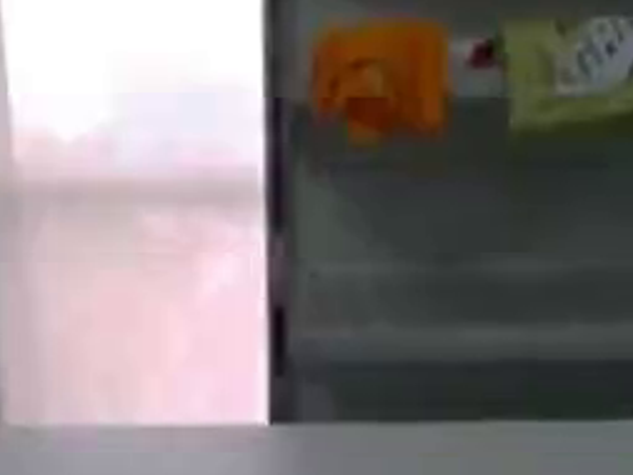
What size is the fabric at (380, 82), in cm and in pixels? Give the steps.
Actual size ~ 17.6 cm
Opposite edges: (313, 82), (446, 82)
Apparent size = 446 - 313 = 133 px
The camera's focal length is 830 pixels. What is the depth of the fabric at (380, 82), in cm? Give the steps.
Distance from the camera = focal length * actual size / apparent size = 830 * 17.6 / 133 = 109.8 cm
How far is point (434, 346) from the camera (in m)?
1.19
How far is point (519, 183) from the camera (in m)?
1.50
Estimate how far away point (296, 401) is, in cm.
160.4
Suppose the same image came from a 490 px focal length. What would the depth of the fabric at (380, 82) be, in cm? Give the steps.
Distance from the camera = focal length * actual size / apparent size = 490 * 17.6 / 133 = 64.8 cm
